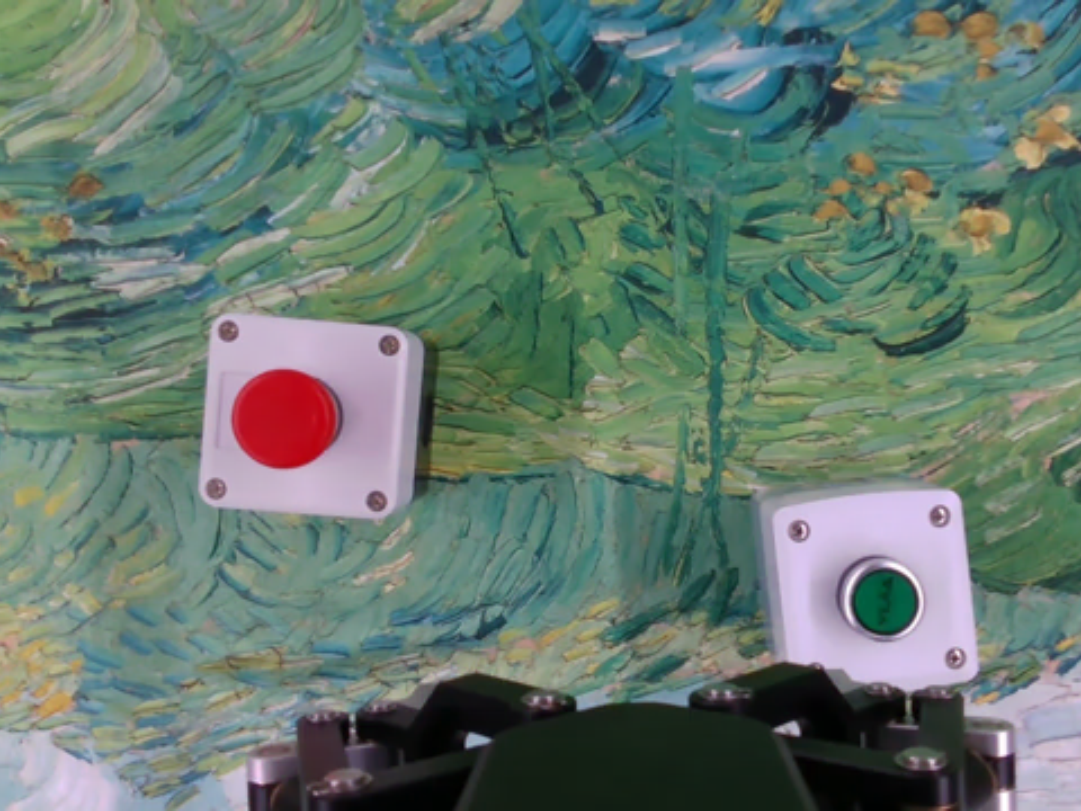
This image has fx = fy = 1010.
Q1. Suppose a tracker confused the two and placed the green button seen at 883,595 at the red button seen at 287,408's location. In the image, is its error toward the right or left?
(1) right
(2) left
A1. (2) left

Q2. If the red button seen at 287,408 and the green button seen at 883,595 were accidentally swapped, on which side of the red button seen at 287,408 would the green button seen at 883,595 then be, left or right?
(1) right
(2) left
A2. (2) left

